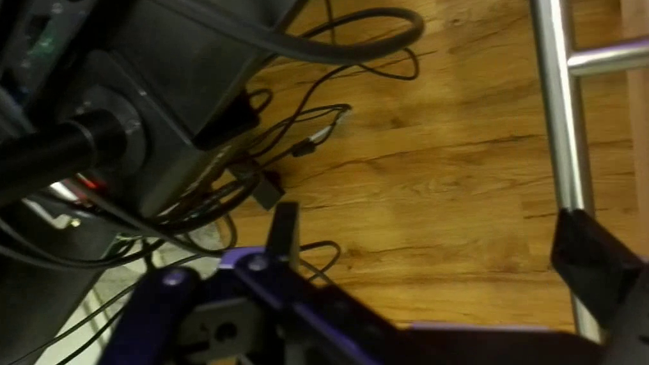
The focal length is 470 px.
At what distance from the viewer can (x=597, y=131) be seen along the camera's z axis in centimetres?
89.8

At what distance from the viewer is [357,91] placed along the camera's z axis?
3.507ft

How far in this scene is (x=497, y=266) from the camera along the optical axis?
1086mm

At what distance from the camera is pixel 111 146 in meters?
0.256

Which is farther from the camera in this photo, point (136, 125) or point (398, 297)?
point (398, 297)

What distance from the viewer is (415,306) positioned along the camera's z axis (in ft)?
3.996

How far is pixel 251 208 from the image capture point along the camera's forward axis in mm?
1312

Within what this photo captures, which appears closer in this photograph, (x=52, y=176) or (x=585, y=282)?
(x=585, y=282)

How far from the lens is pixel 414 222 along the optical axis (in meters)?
1.130

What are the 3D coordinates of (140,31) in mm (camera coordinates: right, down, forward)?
(-94, -78, 244)

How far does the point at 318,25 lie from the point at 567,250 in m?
0.985

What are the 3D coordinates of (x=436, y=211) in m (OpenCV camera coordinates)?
(0.264, 0.068, 1.096)

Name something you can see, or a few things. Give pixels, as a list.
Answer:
- metal bar handle (557, 76)

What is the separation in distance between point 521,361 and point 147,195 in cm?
24.0

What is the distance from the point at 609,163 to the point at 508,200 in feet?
0.690

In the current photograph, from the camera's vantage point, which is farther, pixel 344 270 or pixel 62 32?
pixel 344 270

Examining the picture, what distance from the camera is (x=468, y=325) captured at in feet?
3.849

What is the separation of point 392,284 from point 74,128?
1.063 metres
